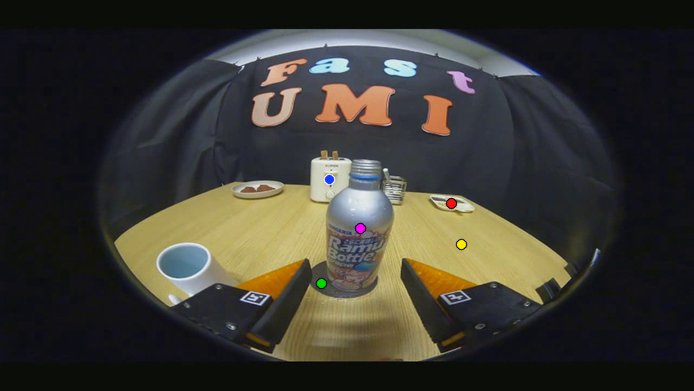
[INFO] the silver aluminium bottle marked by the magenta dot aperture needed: 6 cm.
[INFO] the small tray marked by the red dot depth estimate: 53 cm.
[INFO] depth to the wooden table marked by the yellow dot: 31 cm.
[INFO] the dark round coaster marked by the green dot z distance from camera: 21 cm.
